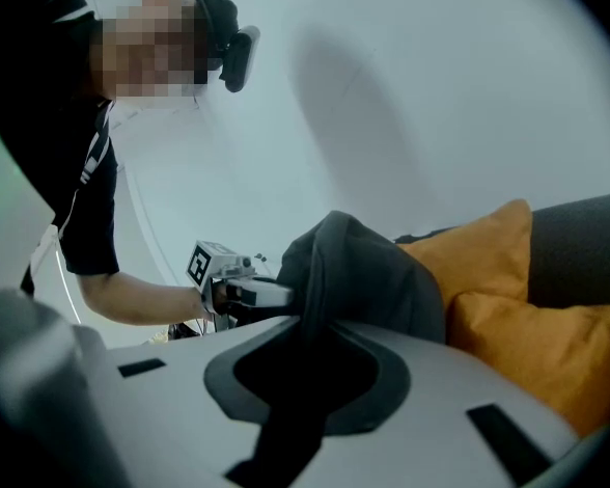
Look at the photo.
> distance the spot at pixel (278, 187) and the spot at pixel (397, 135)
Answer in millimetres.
530 mm
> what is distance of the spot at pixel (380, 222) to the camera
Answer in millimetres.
322 mm
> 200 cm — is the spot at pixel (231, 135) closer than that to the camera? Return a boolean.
True
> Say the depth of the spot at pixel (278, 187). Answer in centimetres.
65.2 cm
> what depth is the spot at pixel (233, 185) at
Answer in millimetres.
1190 mm
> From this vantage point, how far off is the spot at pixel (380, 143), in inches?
9.0 in
